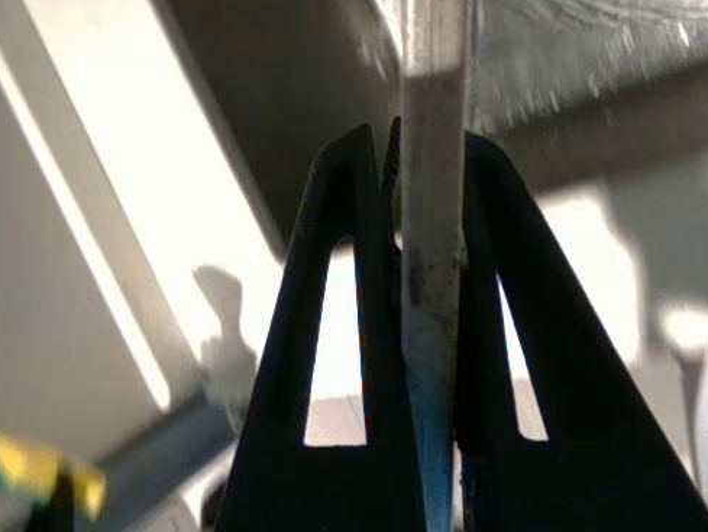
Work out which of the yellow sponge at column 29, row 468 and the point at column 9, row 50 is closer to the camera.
the yellow sponge at column 29, row 468
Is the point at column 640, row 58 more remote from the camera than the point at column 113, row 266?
no
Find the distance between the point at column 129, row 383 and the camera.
about 81.5 cm
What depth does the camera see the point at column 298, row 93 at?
about 75.6 cm
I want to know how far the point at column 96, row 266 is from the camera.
about 79.9 cm
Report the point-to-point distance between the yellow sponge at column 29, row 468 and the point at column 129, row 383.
about 22.2 cm
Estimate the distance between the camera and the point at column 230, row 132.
about 71.3 cm
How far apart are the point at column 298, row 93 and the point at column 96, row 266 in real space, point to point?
about 23.3 cm
